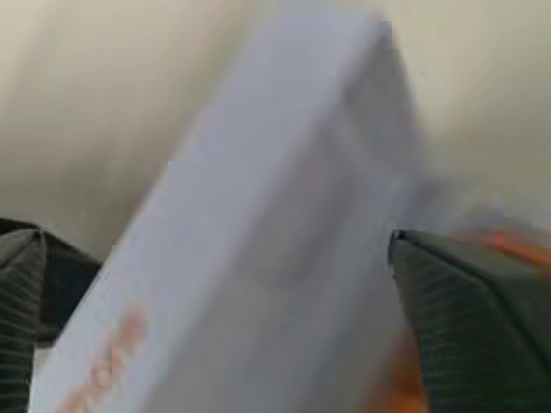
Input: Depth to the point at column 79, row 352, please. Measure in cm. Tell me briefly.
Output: It's roughly 14.2 centimeters from the lens.
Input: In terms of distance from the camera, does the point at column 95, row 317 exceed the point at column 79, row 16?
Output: No.
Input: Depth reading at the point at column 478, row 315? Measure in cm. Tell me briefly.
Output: It's 8.1 centimeters away.
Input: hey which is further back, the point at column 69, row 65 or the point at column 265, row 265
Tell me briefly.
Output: The point at column 69, row 65, I'd say.
